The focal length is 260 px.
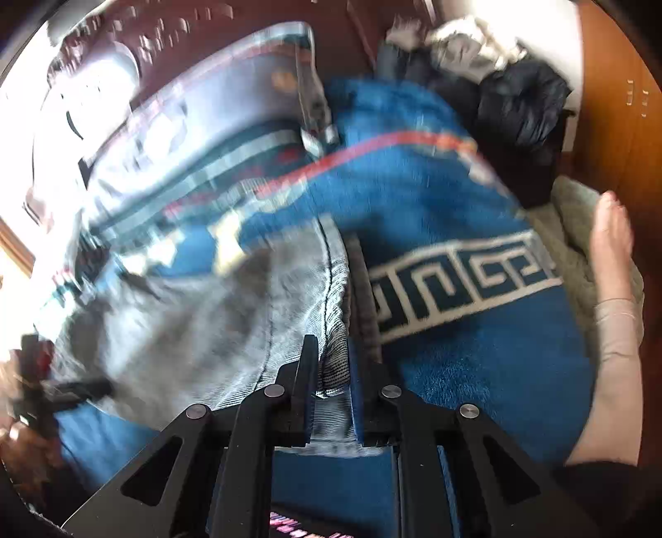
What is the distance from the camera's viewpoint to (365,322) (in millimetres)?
179

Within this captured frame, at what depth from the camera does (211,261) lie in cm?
29.6

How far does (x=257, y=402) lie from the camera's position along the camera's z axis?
7.2 centimetres

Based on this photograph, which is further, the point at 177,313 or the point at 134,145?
the point at 134,145

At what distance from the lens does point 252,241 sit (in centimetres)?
28.2

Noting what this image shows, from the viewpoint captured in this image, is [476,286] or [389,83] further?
[389,83]

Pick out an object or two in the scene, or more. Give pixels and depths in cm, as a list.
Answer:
- blanket [476,373]: 14.1 cm
- pants [207,331]: 22.7 cm

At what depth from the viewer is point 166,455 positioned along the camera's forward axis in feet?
0.154

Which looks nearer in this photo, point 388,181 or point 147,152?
point 388,181

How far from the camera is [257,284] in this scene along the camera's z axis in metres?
0.235

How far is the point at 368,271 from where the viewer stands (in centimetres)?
21.0

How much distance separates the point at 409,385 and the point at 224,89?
50.9 cm

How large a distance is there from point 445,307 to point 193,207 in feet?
1.310

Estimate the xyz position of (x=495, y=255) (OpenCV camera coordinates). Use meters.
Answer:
(0.143, -0.018, 0.185)

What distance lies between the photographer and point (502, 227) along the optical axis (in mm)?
201

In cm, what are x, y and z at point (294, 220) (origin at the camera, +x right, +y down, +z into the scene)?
(-3.7, -6.1, 27.4)

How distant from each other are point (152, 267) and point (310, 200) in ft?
0.953

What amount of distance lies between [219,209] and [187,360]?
231 millimetres
